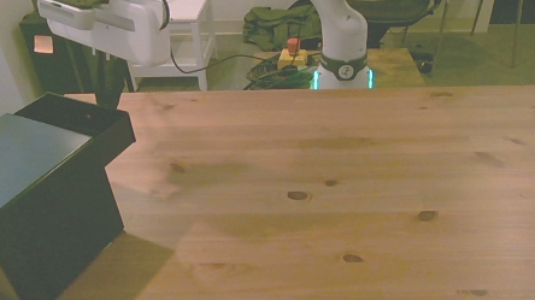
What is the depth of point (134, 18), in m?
0.558
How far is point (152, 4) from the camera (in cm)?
55.4
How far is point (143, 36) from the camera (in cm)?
55.8
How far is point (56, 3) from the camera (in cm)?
62.3
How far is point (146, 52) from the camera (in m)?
0.563
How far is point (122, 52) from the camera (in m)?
0.585
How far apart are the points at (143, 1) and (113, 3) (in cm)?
4.5
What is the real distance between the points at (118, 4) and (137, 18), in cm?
3.3
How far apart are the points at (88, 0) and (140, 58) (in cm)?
9.4
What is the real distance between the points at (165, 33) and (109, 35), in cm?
7.6
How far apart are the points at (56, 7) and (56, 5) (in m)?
0.003
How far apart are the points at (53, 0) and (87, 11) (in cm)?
6.2
